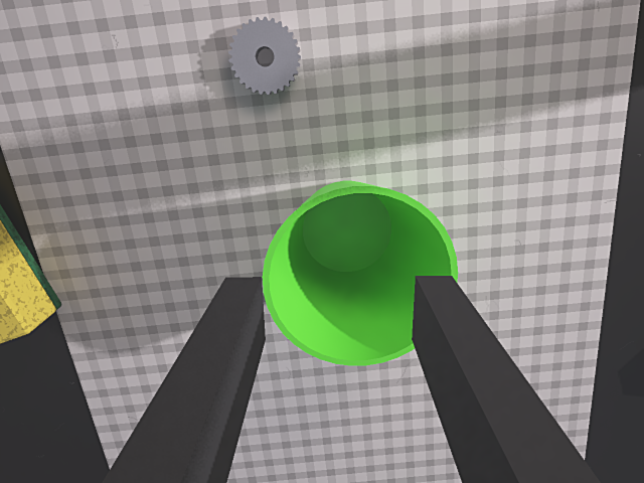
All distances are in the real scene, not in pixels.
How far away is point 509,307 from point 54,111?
306 millimetres

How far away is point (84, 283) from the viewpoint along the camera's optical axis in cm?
27.7

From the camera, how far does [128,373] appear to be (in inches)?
11.79

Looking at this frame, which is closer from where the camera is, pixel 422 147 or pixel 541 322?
pixel 422 147

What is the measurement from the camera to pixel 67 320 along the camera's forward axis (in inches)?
11.23

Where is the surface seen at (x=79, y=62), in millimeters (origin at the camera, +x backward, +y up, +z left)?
(-235, 98, 133)

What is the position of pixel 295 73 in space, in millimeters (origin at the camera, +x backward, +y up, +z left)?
(-229, 90, 14)

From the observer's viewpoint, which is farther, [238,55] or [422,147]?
[422,147]

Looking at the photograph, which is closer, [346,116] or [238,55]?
[238,55]

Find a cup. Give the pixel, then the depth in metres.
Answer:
(353, 272), 0.273 metres

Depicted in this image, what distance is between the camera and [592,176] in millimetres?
261

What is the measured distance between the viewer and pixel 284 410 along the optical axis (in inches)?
12.28

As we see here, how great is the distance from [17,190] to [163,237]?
8.9cm

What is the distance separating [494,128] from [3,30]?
0.909 ft

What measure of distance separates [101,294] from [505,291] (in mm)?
267

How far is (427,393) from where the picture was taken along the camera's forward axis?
1.017ft

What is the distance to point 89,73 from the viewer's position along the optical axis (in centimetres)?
23.7

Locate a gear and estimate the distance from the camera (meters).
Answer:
[254,44], 0.224 meters

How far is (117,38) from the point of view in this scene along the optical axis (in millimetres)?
232
